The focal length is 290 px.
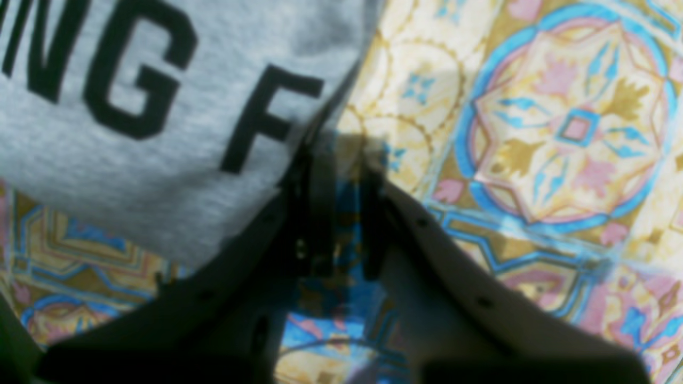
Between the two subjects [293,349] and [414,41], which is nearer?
[414,41]

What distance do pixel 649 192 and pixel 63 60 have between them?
9.37 inches

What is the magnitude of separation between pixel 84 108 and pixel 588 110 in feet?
0.640

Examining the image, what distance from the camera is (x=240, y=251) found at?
7.2 cm

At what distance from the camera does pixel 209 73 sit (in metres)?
0.109

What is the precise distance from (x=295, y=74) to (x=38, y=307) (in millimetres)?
176

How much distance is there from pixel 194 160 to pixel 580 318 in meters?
0.187

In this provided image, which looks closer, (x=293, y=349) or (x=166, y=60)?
(x=166, y=60)

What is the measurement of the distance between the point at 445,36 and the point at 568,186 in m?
0.079

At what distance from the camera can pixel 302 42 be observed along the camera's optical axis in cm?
10.4

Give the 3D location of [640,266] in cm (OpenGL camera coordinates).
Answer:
(13.4, -3.3, -12.9)

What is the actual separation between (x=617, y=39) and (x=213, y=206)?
0.166 metres

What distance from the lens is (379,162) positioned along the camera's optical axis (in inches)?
4.62

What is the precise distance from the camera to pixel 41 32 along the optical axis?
106 millimetres

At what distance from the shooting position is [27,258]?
139mm

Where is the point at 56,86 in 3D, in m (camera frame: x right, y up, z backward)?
(-0.110, 0.041, -0.111)

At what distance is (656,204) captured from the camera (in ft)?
0.397

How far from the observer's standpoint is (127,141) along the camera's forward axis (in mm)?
116

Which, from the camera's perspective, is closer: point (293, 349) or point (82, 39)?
point (82, 39)

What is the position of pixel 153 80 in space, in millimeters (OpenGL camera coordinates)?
(-71, 42, -110)

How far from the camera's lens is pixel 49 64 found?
109mm
